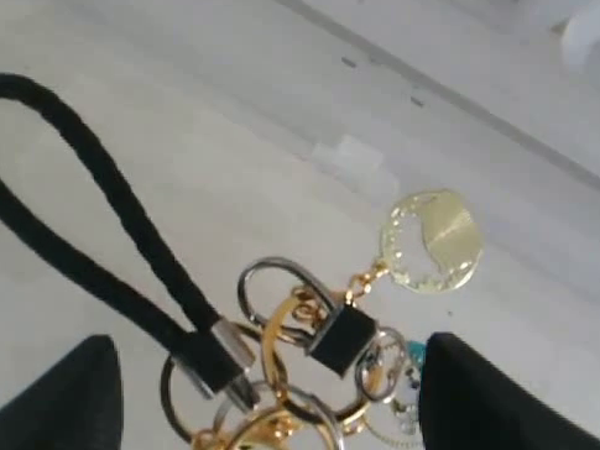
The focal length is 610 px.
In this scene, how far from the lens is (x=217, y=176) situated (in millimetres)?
225

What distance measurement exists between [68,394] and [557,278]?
202 mm

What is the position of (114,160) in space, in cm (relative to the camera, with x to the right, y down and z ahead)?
(-6.8, -2.4, 21.9)

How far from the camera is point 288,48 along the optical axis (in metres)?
0.228

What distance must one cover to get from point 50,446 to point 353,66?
0.596 feet

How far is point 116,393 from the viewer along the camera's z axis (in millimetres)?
112

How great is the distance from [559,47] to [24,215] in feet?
0.688

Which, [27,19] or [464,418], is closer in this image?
[464,418]

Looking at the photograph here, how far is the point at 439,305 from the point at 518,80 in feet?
0.297

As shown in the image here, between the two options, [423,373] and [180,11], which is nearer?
[423,373]

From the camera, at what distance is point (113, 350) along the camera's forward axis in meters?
0.108

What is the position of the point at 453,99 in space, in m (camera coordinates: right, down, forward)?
(0.058, -0.048, 0.234)

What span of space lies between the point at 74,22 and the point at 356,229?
128 millimetres

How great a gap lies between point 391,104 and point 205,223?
3.27 inches

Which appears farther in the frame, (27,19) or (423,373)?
(27,19)

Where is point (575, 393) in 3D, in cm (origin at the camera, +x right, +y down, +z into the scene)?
(10.5, 6.5, 24.2)

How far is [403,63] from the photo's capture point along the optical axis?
23.1 centimetres

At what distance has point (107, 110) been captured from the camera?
0.719 feet

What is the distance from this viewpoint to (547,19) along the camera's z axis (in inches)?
9.50

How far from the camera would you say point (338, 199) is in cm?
23.1

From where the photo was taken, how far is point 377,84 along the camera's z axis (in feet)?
0.758
